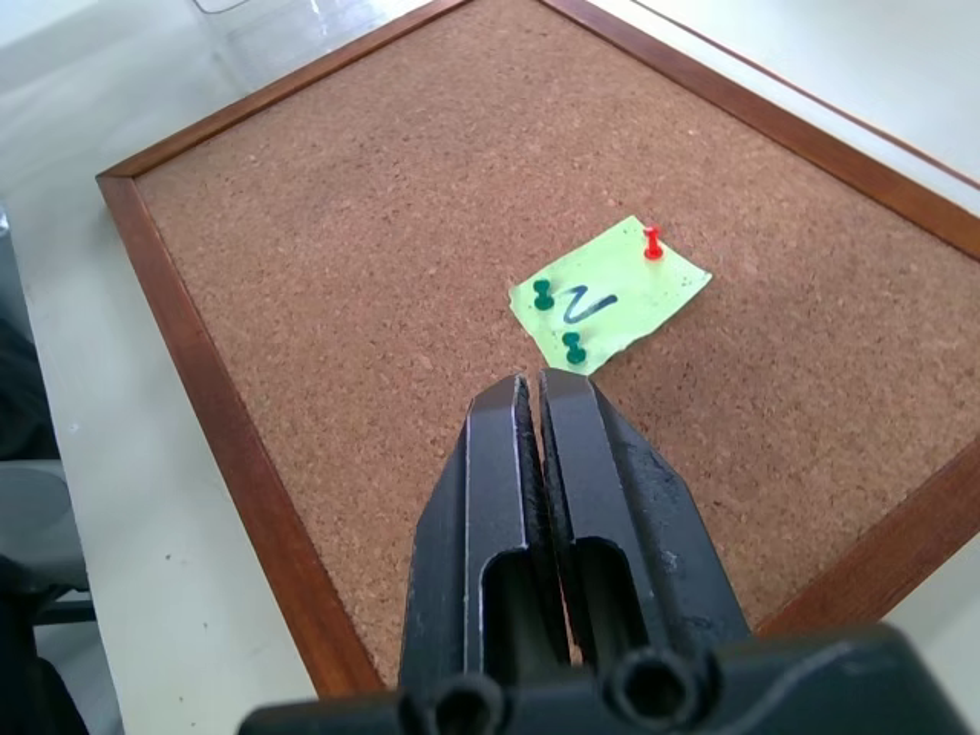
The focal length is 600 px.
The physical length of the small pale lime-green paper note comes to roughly seventy millimetres.
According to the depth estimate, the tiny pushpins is two hundred thirty-three millimetres from the camera.
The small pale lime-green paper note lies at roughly two hundred forty-five millimetres from the camera.
